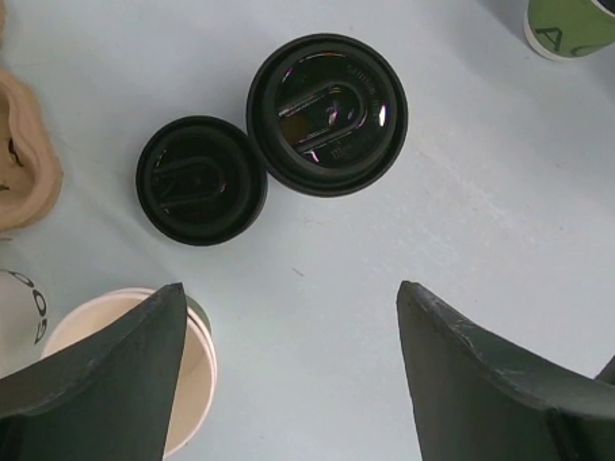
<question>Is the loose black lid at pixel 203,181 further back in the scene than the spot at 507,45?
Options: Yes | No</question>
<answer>No</answer>
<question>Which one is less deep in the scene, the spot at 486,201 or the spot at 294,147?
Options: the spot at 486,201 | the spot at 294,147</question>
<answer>the spot at 294,147</answer>
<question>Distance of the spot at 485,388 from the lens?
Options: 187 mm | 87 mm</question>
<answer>87 mm</answer>
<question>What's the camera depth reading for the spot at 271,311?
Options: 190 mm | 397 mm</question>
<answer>397 mm</answer>
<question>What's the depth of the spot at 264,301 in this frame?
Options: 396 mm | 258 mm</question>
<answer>396 mm</answer>
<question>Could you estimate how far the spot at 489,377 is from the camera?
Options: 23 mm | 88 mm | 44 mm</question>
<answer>88 mm</answer>
